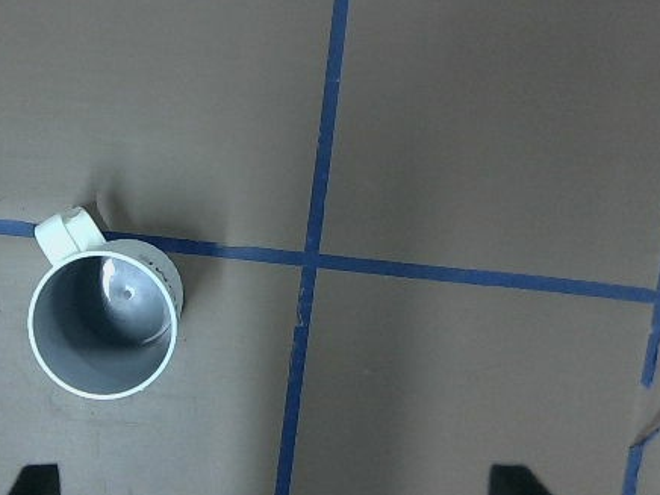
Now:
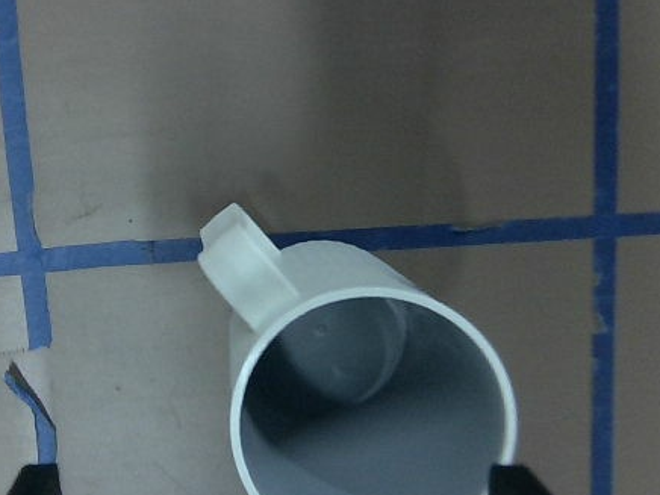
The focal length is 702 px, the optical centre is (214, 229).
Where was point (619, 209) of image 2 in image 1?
[321, 251]
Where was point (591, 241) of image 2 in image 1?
[300, 267]
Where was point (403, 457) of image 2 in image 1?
[143, 365]
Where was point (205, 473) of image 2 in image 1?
[44, 374]
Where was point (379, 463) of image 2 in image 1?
[131, 368]
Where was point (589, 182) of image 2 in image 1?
[303, 231]
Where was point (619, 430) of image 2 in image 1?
[308, 391]
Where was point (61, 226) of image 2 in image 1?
out of view
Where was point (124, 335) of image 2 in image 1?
[8, 278]
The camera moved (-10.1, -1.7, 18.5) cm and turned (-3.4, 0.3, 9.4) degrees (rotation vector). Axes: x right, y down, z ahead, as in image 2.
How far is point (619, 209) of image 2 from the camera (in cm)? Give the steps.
In image 1: (321, 251)
Lens distortion: small
Without the rotation = (321, 251) rotated by (3.4, -0.3, -9.4) degrees = (316, 192)
Shift in x = 316 - 619 = -303 px
Pixels from centre = 316 - 214 = 102 px
Depth = (focal length * move right - pixels from centre * move ahead) / shift = (702 * (-10.1) - 102 * 18.5) / (-303) = (-7090.2 - 1887) / (-303) = -8977.2 / (-303) = 29.6 cm
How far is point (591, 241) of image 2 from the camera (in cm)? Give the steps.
In image 1: (300, 267)
Lens distortion: small
Without the rotation = (300, 267) rotated by (3.4, -0.3, -9.4) degrees = (298, 211)
Shift in x = 298 - 591 = -293 px
Pixels from centre = 298 - 214 = 84 px
Depth = (focal length * move right - pixels from centre * move ahead) / shift = (702 * (-10.1) - 84 * 18.5) / (-293) = (-7090.2 - 1554) / (-293) = -8644.2 / (-293) = 29.5 cm
